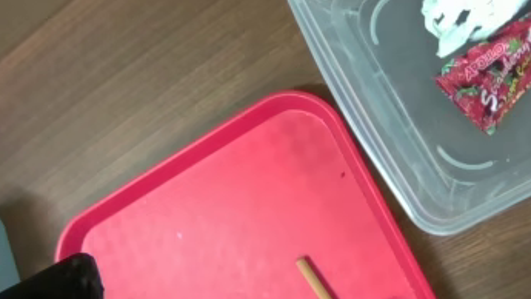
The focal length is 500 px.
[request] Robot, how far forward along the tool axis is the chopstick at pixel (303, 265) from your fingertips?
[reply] Close to 22.3 cm.
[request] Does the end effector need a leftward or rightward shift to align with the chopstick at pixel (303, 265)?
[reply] I'm going with left.
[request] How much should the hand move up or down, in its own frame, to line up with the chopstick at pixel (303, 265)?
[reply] You'd move 20.5 cm down.
